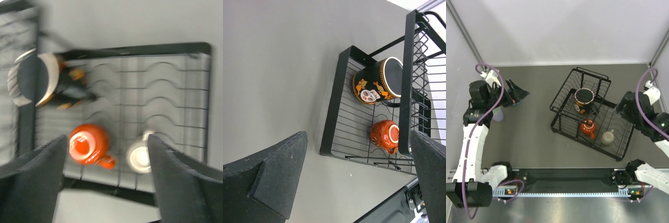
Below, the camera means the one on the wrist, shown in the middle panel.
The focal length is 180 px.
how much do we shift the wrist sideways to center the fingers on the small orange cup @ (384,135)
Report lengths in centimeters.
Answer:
7.1 centimeters right.
